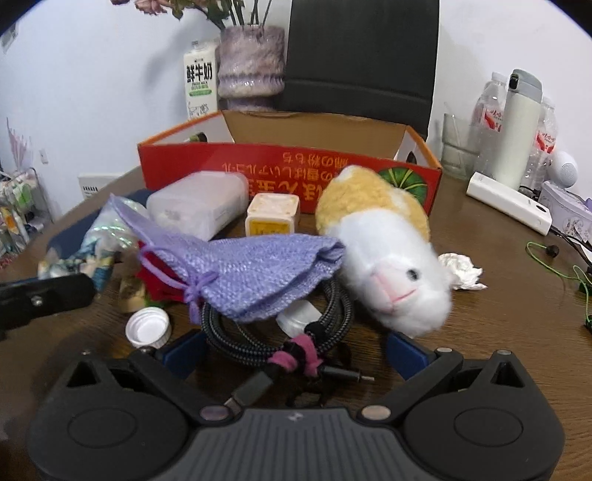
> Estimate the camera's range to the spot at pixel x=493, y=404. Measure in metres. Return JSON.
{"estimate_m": 0.049}
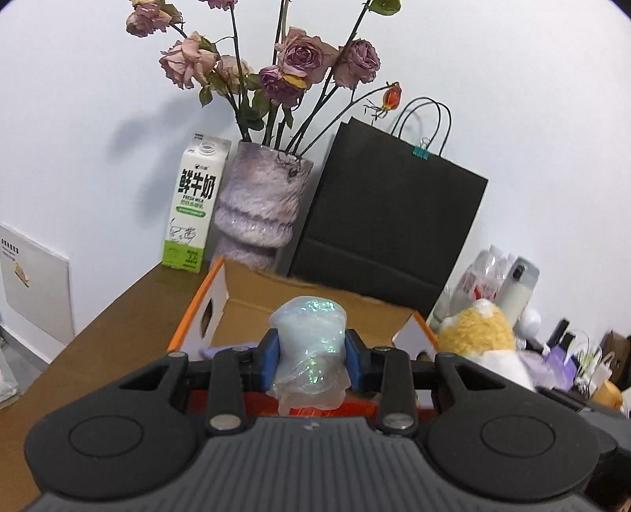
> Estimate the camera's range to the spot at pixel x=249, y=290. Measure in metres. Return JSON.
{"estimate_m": 0.440}
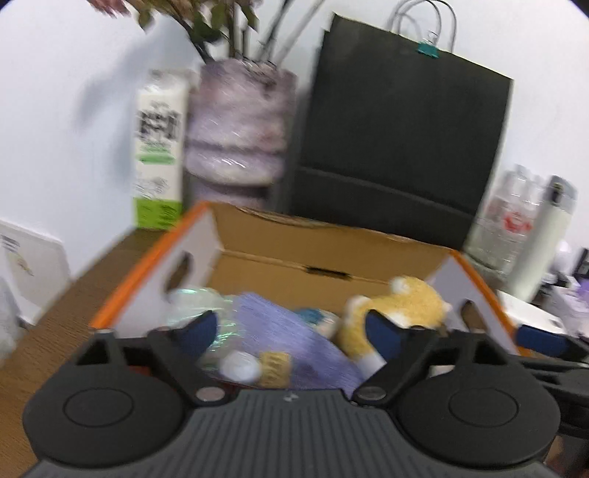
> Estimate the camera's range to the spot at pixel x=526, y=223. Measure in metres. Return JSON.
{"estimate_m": 0.361}
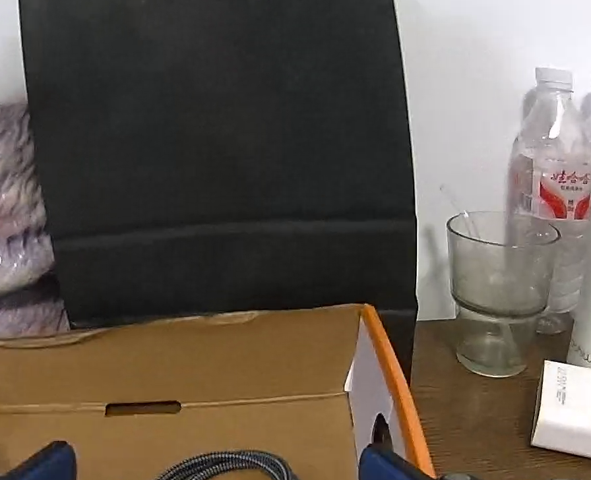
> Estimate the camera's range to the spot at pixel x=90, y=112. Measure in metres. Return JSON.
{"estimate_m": 0.301}
